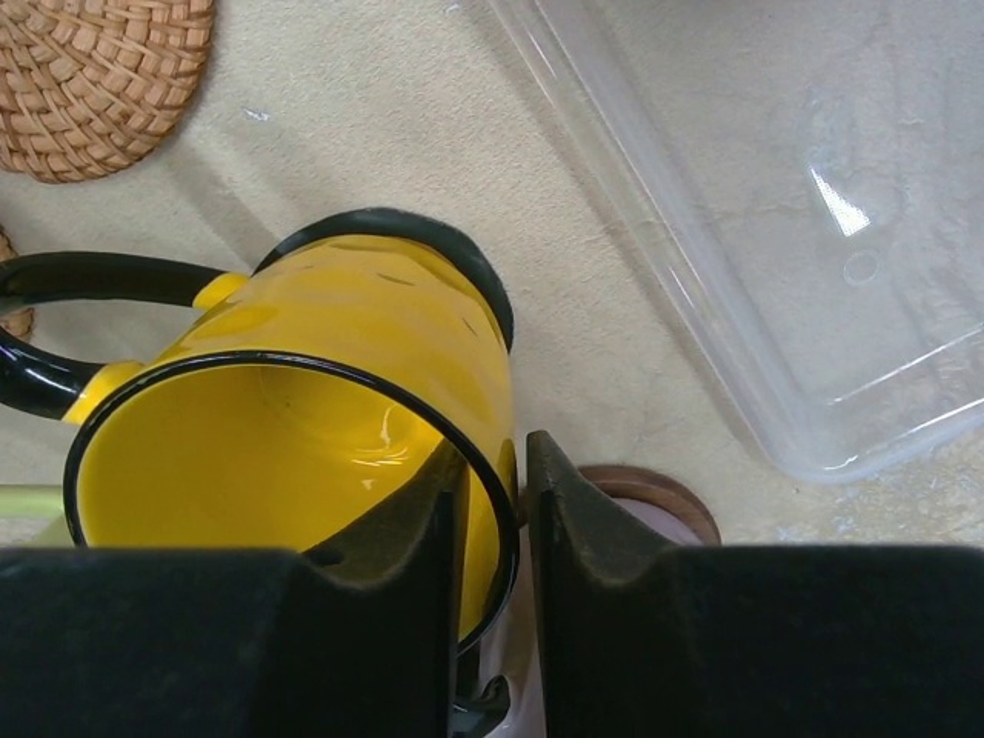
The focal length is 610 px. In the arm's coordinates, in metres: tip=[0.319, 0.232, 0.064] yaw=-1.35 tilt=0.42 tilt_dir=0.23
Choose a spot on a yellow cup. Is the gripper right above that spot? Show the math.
Yellow cup: at (292, 446)
Where the gripper would land: (497, 441)
Offset right in the picture ≈ -0.063 m
Offset up in the picture ≈ -0.022 m
Picture right, in the arm's axes = (cos(yaw), sin(yaw)) = (cos(-1.35), sin(-1.35)) = (0.219, -0.976)
Picture up, in the arm's axes = (-sin(yaw), cos(yaw)) = (0.976, 0.219)
Move = offset right * picture right + offset up * picture up = -0.063 * (0.219, -0.976) + (-0.022) * (0.976, 0.219) = (-0.035, 0.057) m
New position = tip + move = (0.319, 0.232) + (-0.035, 0.057) = (0.284, 0.289) m
Length of the move = sqrt((-0.035)^2 + 0.057^2) = 0.067 m
Lined up (within 0.02 m)? 0.067 >= 0.02, so no
